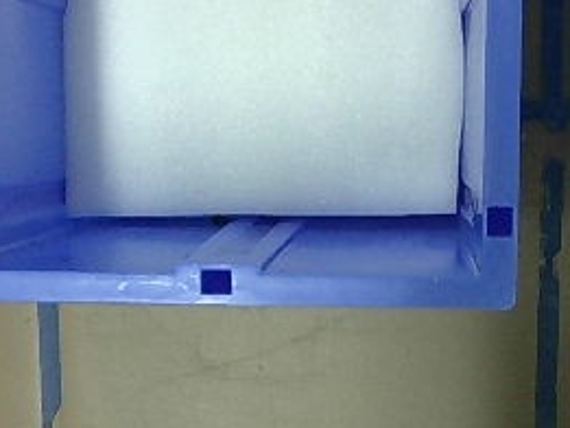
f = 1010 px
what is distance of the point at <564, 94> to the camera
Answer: Roughly 45.1 centimeters.
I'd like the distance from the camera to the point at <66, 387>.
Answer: Looks like 49.7 centimeters.
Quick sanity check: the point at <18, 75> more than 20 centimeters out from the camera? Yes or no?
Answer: Yes
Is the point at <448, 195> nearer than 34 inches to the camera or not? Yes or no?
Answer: Yes
